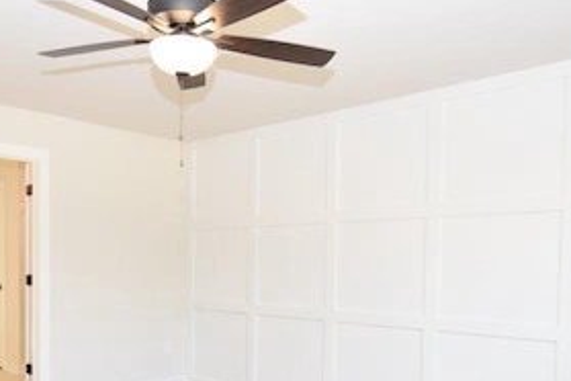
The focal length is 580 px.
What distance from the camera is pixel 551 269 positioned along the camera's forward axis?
12.6 feet

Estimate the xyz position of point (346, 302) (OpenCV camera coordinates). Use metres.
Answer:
(0.49, 0.95, 4.78)

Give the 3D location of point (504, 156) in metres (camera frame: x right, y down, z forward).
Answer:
(1.45, -0.20, 4.10)

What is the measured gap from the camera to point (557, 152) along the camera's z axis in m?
3.90

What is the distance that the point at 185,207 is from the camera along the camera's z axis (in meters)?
6.02

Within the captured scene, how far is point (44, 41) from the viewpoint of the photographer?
329 centimetres

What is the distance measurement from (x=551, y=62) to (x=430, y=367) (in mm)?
2188

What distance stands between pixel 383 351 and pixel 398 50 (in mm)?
2276

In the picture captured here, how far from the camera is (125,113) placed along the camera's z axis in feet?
16.0

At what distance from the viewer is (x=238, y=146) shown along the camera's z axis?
5686mm

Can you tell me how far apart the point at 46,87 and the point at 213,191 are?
2.13m

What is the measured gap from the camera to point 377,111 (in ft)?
15.6

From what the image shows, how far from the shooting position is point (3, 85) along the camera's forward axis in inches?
160

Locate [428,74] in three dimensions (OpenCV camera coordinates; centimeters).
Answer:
(93, -74, 409)

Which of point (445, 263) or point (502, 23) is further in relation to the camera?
point (445, 263)

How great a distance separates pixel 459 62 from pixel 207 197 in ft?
9.48

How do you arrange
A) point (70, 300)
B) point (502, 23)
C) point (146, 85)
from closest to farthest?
point (502, 23) < point (146, 85) < point (70, 300)

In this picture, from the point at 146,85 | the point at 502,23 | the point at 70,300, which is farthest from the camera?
the point at 70,300

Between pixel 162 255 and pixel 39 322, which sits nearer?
pixel 39 322

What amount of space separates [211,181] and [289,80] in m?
2.03

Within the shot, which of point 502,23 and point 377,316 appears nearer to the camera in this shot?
point 502,23

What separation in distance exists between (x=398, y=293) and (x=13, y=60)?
10.4 ft

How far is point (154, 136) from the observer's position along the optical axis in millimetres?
5766
